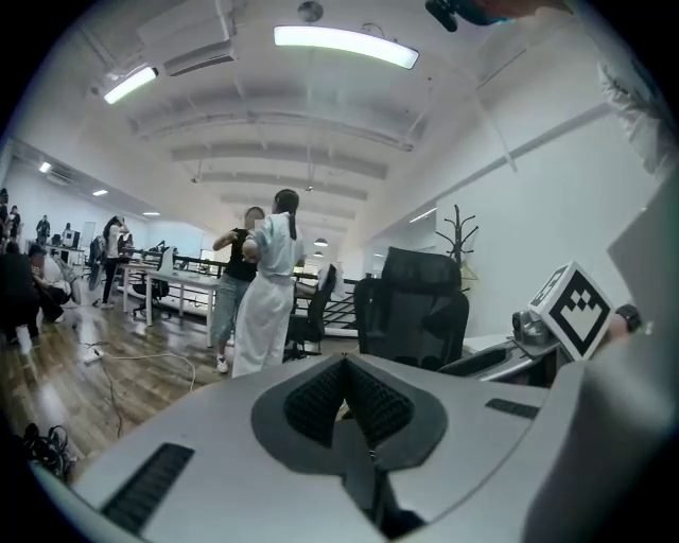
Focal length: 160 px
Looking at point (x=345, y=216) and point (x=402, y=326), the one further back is point (x=345, y=216).
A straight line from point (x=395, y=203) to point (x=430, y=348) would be 113 inches long.
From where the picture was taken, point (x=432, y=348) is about 22 inches away.
